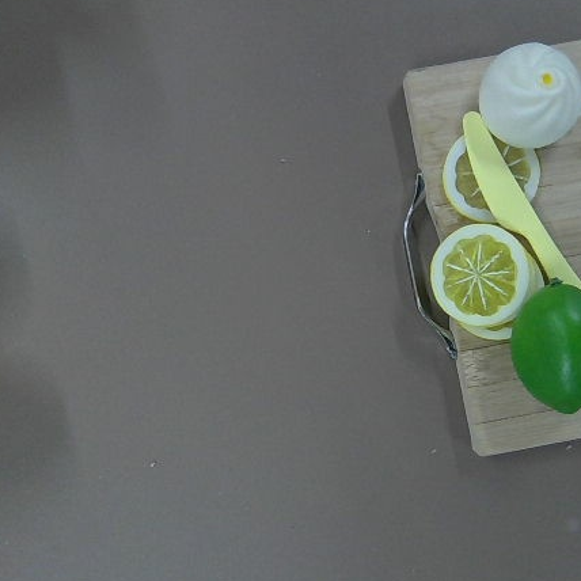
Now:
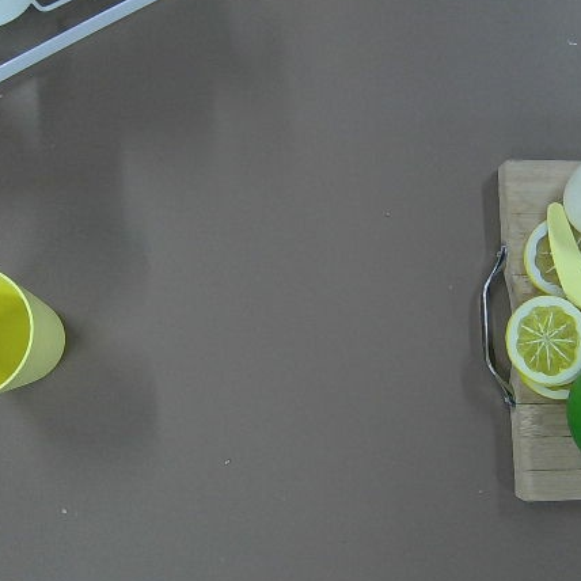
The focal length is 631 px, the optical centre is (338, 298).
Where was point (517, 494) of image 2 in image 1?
[474, 449]
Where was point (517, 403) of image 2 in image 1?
[458, 351]
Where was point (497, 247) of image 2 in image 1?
[414, 176]
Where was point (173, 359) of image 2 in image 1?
[74, 364]
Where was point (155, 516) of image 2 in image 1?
[87, 532]
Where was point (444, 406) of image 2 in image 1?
[380, 365]
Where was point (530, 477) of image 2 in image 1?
[483, 430]
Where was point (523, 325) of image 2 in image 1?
[448, 263]
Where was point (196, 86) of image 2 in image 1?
[40, 52]
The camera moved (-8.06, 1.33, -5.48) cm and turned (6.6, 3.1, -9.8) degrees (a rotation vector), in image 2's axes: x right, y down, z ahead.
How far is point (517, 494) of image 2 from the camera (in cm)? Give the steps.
Match in image 1: (474, 449)
Lens distortion: small
Corrected for the turn = (474, 449) rotated by (-6.6, -3.1, 9.8) degrees = (408, 545)
Shift in x = 408 - 517 = -109 px
Pixels from centre = 408 - 338 = 70 px
Depth = (focal length · move right - pixels from centre · move ahead) / shift = (631 · (-8.06) - 70 · (-5.48)) / (-109) = (-5085.86 - (-383.6)) / (-109) = -4702.26 / (-109) = 43.1 cm
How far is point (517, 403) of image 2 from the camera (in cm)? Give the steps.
Match in image 1: (458, 351)
Lens distortion: small
Corrected for the turn = (458, 351) rotated by (-6.6, -3.1, 9.8) degrees = (408, 441)
Shift in x = 408 - 517 = -109 px
Pixels from centre = 408 - 338 = 70 px
Depth = (focal length · move right - pixels from centre · move ahead) / shift = (631 · (-8.06) - 70 · (-5.48)) / (-109) = (-5085.86 - (-383.6)) / (-109) = -4702.26 / (-109) = 43.1 cm
